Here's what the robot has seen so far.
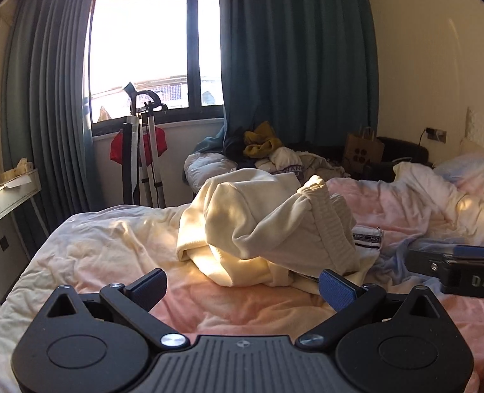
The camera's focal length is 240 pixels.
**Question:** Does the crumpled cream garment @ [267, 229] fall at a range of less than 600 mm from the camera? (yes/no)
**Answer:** yes

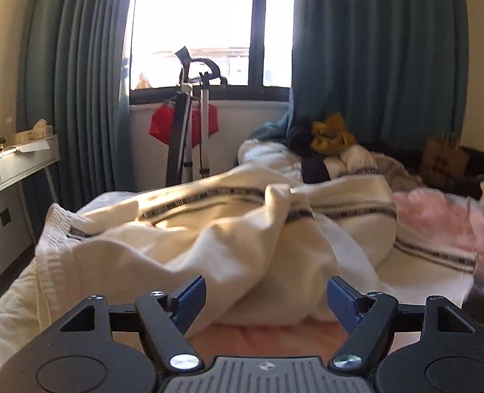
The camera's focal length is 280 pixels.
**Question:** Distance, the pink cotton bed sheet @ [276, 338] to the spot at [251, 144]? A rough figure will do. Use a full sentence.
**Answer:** The distance separating the pink cotton bed sheet @ [276, 338] and the spot at [251, 144] is roughly 1188 mm.

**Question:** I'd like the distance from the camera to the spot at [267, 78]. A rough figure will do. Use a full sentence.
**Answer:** From the viewpoint of this photo, the spot at [267, 78] is 1708 mm away.

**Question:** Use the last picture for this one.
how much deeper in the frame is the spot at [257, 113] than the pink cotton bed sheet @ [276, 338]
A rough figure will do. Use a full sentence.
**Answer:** The spot at [257, 113] is farther from the camera than the pink cotton bed sheet @ [276, 338] by 1348 mm.

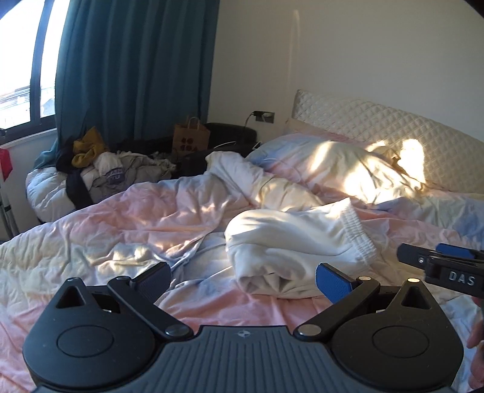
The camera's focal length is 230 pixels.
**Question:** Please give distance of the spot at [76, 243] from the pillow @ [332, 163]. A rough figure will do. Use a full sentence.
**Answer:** The actual distance between the spot at [76, 243] and the pillow @ [332, 163] is close to 917 mm.

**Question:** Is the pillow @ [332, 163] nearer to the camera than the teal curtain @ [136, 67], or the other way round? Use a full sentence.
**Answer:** In the depth comparison of the teal curtain @ [136, 67] and the pillow @ [332, 163], the closer one is the pillow.

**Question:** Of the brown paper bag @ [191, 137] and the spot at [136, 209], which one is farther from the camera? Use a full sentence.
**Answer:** In terms of distance to the camera, between the spot at [136, 209] and the brown paper bag @ [191, 137] the larger belongs to the brown paper bag @ [191, 137].

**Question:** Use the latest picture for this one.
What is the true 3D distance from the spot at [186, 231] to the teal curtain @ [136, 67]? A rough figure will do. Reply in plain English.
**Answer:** Straight-line distance, the spot at [186, 231] to the teal curtain @ [136, 67]: 1549 mm.

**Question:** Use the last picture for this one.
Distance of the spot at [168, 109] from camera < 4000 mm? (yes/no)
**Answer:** yes

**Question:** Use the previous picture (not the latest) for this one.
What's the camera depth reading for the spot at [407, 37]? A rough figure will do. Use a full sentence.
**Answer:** From the lens, the spot at [407, 37] is about 1452 mm away.

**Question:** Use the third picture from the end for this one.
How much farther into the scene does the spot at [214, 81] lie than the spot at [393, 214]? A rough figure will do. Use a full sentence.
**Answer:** Relative to the camera, the spot at [214, 81] is deeper than the spot at [393, 214] by 1097 mm.

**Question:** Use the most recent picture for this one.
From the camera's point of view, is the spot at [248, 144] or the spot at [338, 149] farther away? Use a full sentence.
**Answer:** Depth comparison of the spot at [338, 149] and the spot at [248, 144]: the farther is the spot at [248, 144].

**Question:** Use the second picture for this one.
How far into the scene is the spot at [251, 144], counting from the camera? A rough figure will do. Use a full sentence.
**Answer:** Seen from the camera, the spot at [251, 144] lies at a depth of 1393 mm.

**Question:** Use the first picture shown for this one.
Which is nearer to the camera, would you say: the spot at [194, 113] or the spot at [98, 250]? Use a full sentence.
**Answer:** Comparing the spot at [194, 113] with the spot at [98, 250], the nearer to the camera is the spot at [98, 250].

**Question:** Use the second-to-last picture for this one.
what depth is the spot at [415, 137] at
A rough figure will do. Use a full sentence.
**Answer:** The distance from the camera to the spot at [415, 137] comes out to 1668 mm.

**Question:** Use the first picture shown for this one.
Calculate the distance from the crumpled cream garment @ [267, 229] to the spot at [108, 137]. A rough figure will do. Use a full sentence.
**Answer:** distance from the crumpled cream garment @ [267, 229] to the spot at [108, 137] is roughly 1573 mm

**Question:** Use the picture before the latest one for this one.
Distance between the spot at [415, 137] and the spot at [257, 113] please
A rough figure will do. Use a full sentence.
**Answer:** The spot at [415, 137] and the spot at [257, 113] are 1119 mm apart.

